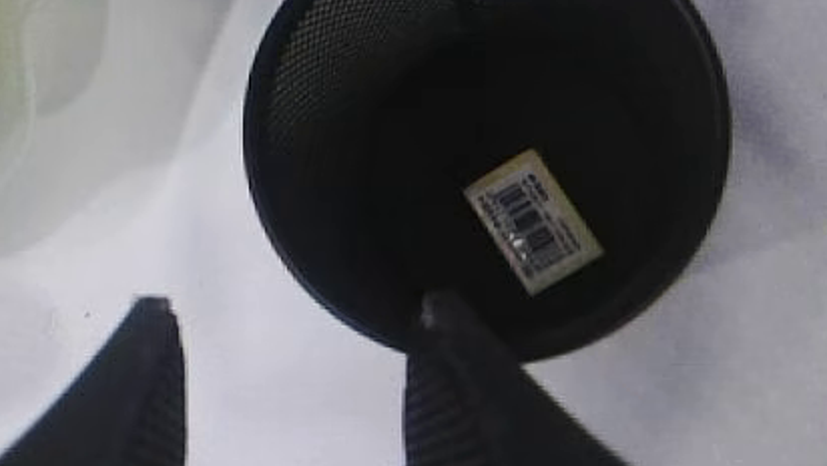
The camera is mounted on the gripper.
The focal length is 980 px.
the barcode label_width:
2.2 cm.
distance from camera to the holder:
21.3 cm.
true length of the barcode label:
3.3 cm.
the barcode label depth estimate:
25.6 cm.
